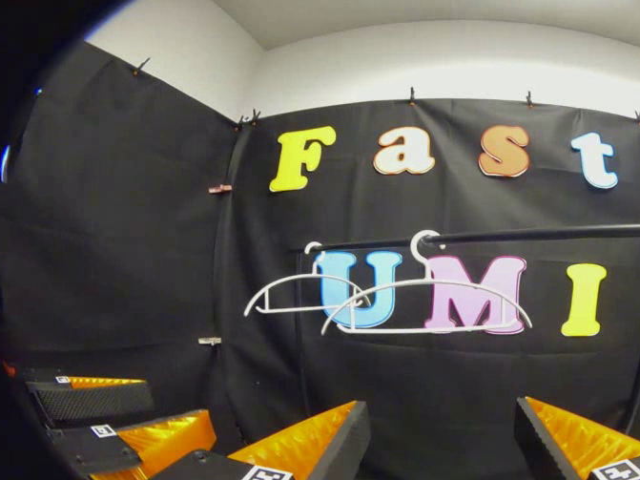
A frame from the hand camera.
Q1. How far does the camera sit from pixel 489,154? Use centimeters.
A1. ~96.3 cm

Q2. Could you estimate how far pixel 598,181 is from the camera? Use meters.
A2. ~0.767 m

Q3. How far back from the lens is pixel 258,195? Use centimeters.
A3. ~130.4 cm

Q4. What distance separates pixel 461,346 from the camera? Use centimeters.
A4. ~89.5 cm

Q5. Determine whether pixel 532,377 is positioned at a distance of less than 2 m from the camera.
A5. Yep

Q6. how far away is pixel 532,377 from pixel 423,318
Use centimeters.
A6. ~47.6 cm

